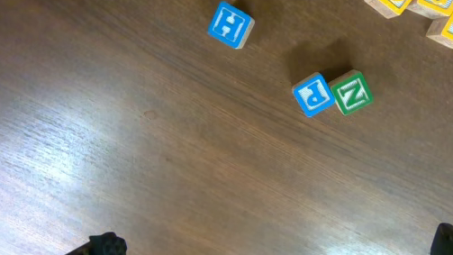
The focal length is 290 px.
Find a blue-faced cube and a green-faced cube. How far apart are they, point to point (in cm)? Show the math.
Blue-faced cube: at (231, 22), depth ≈ 25.4 cm
Green-faced cube: at (350, 89), depth ≈ 26.3 cm
Offset in the image plane ≈ 12.0 cm
Depth offset = 26.3 − 25.4 = 0.9 cm
Distance = √(offset in the image plane² + depth offset²) = √(12.0² + 0.9²) = 12.0 cm
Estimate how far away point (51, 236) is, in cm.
38.0
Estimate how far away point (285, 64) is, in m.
0.291
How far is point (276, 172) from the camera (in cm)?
32.8
